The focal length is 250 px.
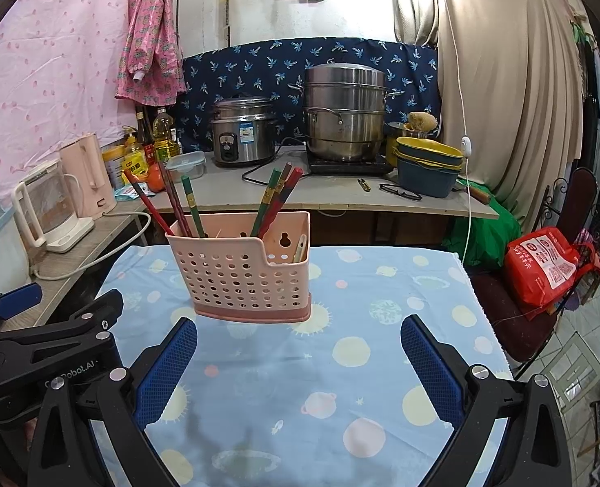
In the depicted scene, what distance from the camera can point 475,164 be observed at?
89.8 cm

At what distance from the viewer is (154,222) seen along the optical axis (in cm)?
76.6

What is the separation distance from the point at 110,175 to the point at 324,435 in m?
1.020

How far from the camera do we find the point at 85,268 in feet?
1.182

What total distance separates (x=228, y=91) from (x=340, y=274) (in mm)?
992

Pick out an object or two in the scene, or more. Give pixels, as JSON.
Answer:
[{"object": "red bag", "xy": [547, 262]}]

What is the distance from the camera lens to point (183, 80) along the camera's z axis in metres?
0.898

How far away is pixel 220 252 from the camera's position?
293 mm

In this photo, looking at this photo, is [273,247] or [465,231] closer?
[273,247]

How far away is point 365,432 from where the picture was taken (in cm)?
21.1

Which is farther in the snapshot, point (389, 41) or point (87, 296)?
point (389, 41)

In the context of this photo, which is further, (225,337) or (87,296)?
(87,296)

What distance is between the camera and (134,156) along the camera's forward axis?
74.0 centimetres

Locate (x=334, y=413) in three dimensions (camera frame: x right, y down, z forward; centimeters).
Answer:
(3.9, 19.0, 23.6)

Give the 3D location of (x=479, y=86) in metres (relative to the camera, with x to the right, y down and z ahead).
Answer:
(0.737, -0.654, 0.691)

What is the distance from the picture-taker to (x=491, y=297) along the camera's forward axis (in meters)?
0.703

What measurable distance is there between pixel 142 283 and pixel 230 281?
0.245m

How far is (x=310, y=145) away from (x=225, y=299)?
2.134 ft
